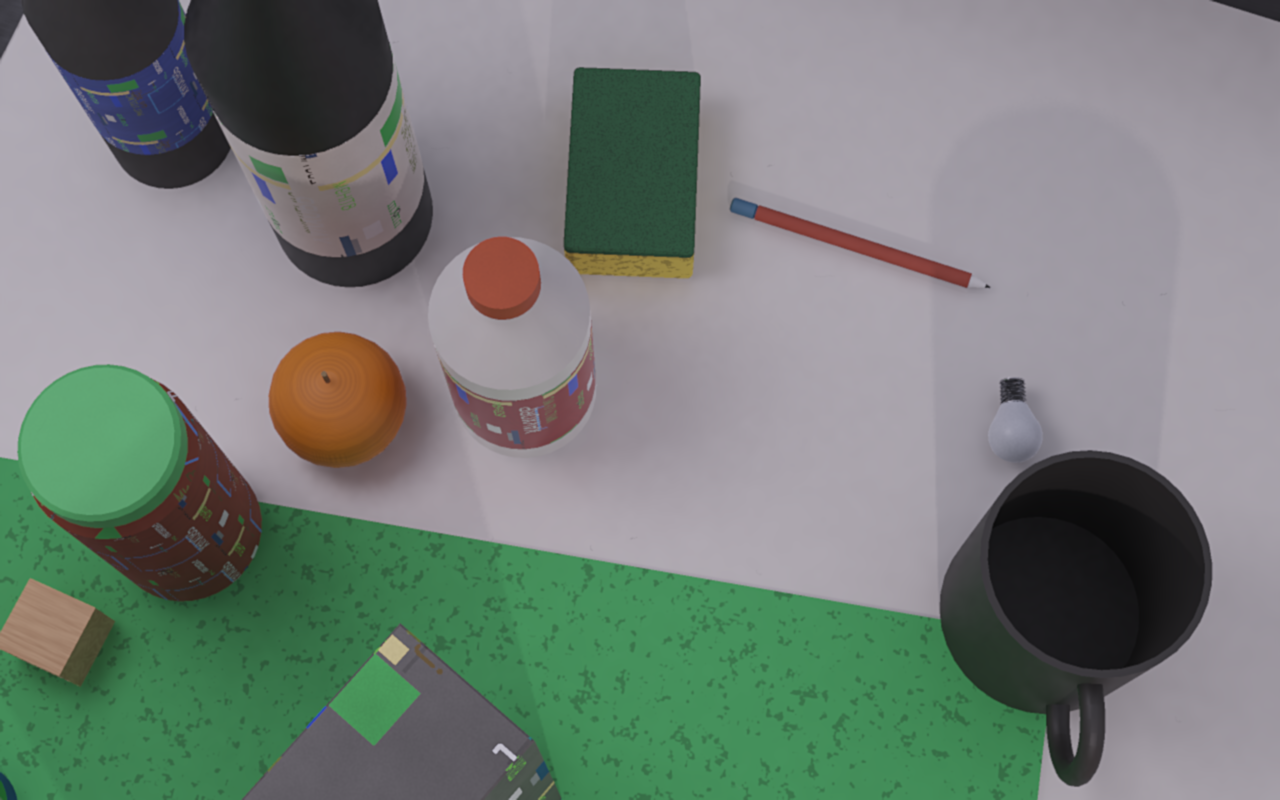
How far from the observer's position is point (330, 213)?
80.6 cm

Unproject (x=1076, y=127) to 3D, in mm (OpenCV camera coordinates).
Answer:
(212, -132, 915)

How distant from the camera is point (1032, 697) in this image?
2.616 feet

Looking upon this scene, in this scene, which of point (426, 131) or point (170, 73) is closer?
point (170, 73)

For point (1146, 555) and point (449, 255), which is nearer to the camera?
point (1146, 555)

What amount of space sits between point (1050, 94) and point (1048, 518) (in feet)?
0.70

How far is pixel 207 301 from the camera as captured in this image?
2.921ft

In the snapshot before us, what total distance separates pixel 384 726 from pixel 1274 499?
0.45 metres

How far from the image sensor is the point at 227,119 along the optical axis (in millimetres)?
735

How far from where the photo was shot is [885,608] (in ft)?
2.78

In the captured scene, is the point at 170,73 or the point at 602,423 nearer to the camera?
the point at 170,73

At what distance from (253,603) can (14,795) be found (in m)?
0.13

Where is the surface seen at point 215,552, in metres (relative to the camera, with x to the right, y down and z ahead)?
(-0.179, 0.064, 0.796)

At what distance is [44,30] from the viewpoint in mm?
771

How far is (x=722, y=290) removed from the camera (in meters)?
0.89

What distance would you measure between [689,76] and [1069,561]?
0.28 metres

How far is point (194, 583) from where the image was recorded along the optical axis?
814 mm
